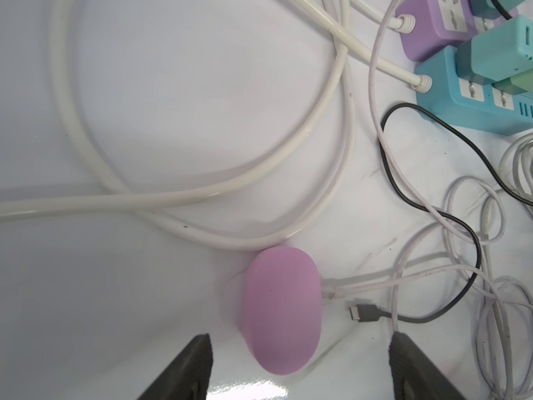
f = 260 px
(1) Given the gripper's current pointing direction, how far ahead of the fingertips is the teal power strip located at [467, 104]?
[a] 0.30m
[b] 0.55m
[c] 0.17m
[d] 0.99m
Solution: c
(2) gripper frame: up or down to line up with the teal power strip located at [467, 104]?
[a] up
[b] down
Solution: a
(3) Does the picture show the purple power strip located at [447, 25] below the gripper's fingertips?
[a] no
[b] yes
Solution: a
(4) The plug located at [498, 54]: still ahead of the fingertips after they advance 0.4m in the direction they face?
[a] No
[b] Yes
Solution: a
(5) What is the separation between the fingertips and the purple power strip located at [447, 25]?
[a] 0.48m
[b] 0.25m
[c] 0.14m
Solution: b
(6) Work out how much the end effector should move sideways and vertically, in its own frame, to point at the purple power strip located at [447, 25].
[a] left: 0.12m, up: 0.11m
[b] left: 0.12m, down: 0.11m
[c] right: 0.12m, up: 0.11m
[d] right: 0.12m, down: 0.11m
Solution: c
